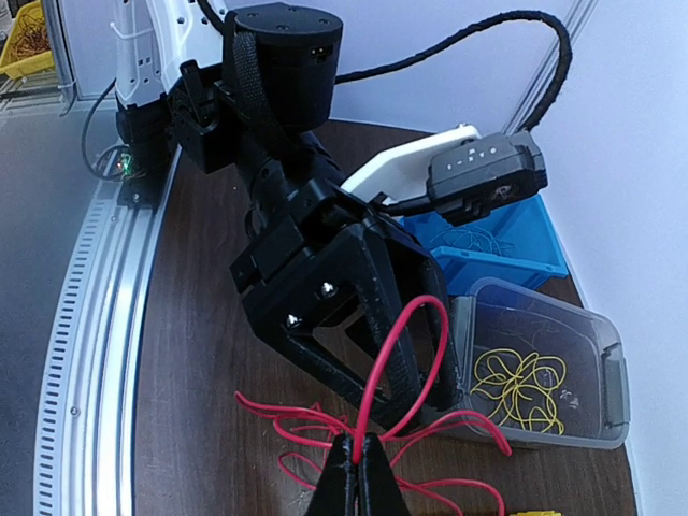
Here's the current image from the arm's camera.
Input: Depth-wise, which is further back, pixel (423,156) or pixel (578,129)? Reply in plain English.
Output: Depth comparison of pixel (423,156) and pixel (578,129): the farther is pixel (578,129).
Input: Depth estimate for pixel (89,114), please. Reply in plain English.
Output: Pixel (89,114) appears at a camera distance of 0.537 meters.
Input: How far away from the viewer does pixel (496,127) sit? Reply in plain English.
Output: The distance from the camera to pixel (496,127) is 0.808 meters.
